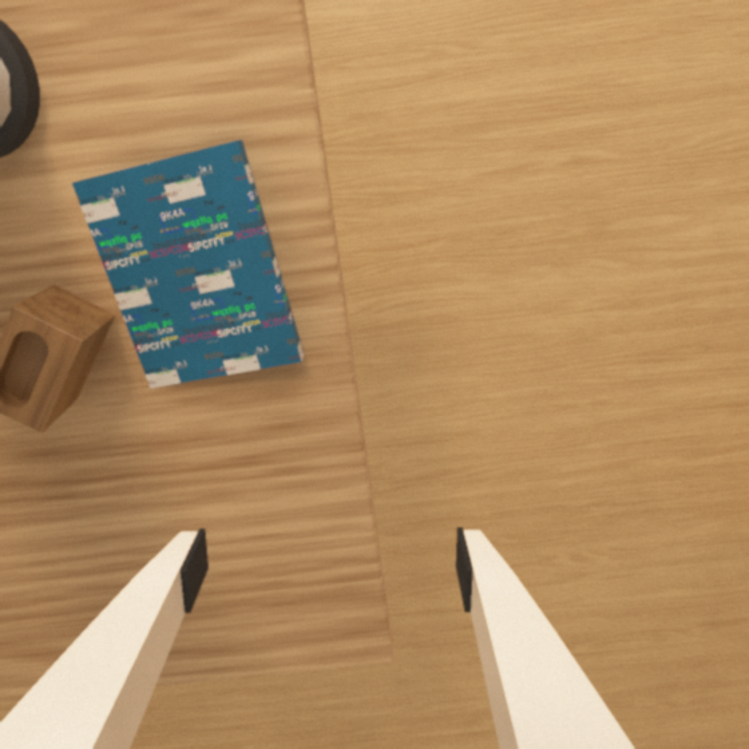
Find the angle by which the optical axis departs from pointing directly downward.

Approximately 21 deg

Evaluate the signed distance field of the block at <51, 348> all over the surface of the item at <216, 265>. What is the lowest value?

Approximately 0.4 centimetres

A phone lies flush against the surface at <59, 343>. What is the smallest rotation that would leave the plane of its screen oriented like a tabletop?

Approximately 0 deg

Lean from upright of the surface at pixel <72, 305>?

Approximately 0 deg

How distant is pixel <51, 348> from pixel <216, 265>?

Approximately 11.1 centimetres

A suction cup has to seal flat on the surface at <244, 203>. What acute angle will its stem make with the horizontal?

Approximately 81 deg

